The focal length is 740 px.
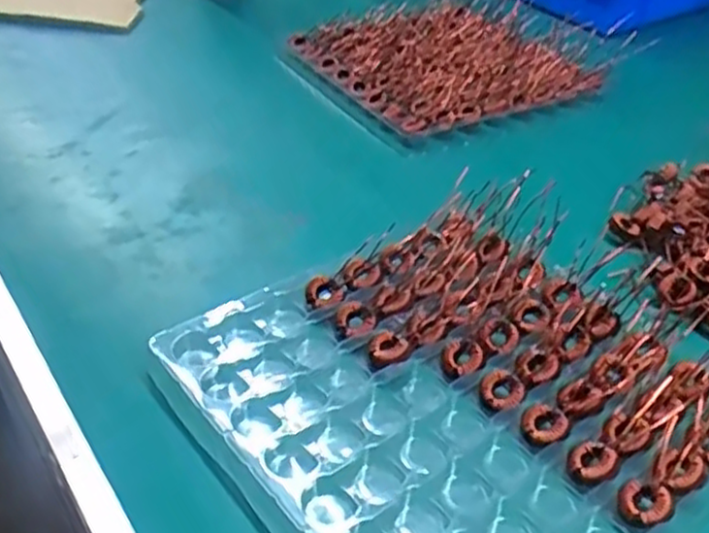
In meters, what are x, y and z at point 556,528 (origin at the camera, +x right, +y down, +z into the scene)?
(0.107, 0.139, 0.392)

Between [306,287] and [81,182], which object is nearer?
[306,287]

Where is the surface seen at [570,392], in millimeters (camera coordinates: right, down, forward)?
(134, 78, 459)

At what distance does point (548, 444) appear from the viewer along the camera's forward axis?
0.429 m

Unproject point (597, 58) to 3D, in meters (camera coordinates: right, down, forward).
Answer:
(0.283, -0.241, 0.861)

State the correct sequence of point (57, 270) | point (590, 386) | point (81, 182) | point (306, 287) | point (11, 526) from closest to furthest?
point (590, 386) → point (306, 287) → point (57, 270) → point (81, 182) → point (11, 526)

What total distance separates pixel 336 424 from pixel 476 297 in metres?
0.142

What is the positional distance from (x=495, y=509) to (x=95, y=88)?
0.617 metres

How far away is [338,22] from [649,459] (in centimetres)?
68.6

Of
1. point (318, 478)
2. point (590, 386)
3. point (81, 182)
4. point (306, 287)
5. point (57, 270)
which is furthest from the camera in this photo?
point (81, 182)

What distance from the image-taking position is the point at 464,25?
0.957 meters

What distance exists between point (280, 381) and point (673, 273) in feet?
1.006

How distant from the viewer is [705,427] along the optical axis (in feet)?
1.408

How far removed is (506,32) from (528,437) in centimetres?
64.8

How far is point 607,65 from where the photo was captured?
0.844 meters

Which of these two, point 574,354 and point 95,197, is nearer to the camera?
point 574,354

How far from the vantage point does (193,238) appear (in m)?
0.596

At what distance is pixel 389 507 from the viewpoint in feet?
1.292

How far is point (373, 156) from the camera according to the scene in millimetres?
711

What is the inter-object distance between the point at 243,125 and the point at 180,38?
1.093ft

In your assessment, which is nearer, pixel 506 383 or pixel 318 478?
pixel 318 478

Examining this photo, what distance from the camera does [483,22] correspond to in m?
0.959

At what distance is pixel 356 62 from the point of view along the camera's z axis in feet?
2.821
